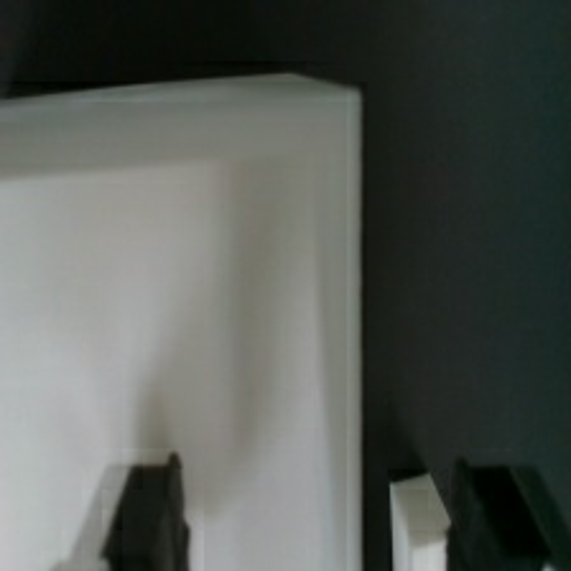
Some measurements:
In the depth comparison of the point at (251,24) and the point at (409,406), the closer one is the point at (251,24).
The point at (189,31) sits 16.4 cm from the camera.
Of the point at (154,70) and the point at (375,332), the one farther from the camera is the point at (375,332).
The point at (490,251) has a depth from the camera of 19.1 cm.
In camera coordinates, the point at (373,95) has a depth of 17.5 cm.
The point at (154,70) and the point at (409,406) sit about 14.6 cm from each other.
